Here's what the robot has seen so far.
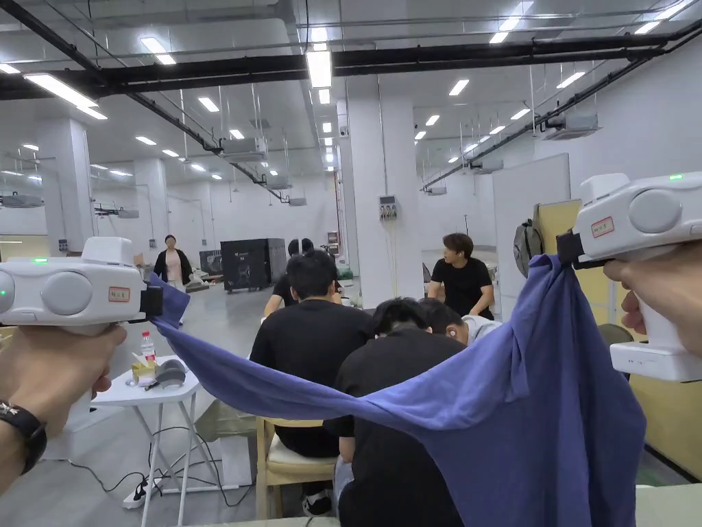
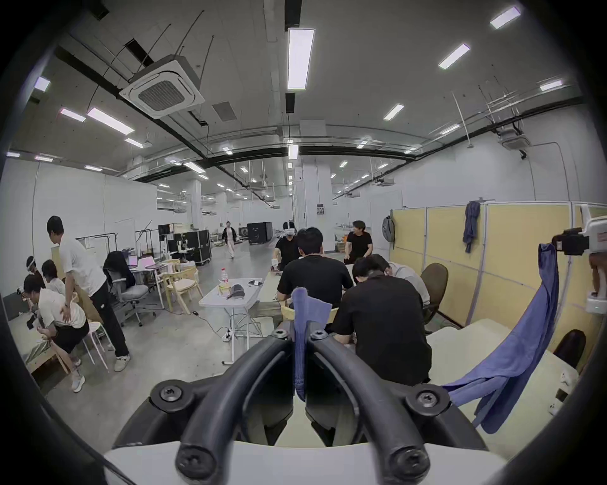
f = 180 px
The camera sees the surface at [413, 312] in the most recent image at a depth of 2.2ft.
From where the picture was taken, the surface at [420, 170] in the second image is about 21.2ft away.
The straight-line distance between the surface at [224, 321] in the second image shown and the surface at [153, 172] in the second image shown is 22.8ft.
